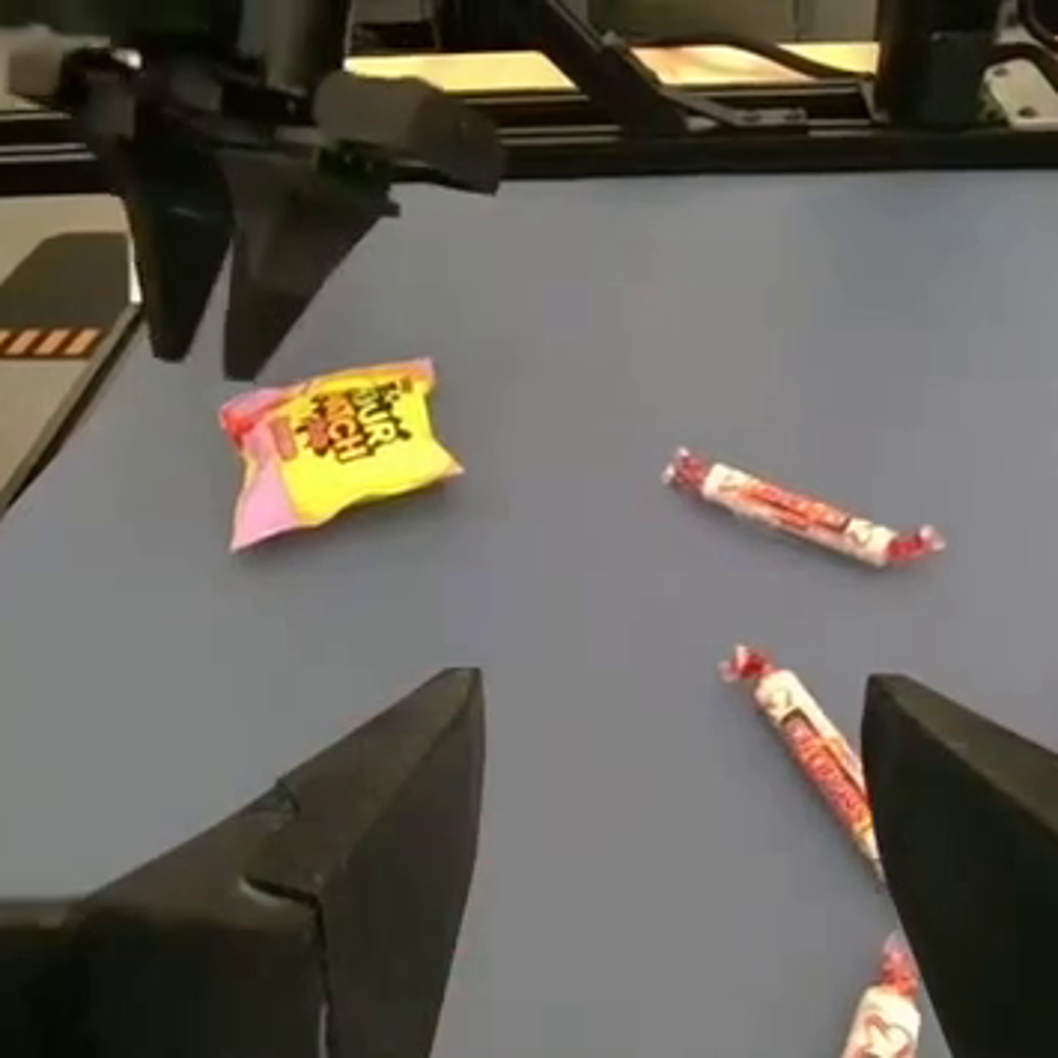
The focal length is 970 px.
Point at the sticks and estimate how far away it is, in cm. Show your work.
Location: (806, 514)
Edge pixels: (666, 473), (925, 555)
Size in the image = sqrt((925 - 666)^2 + (555 - 473)^2) = 272 px
Physical size ≈ 8.7 cm
Distance = focal length * physical size / size in the image = 970 * 8.7 / 272 = 31.0 cm
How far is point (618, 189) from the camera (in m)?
0.478
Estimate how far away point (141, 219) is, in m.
0.321
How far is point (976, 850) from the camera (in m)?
0.081
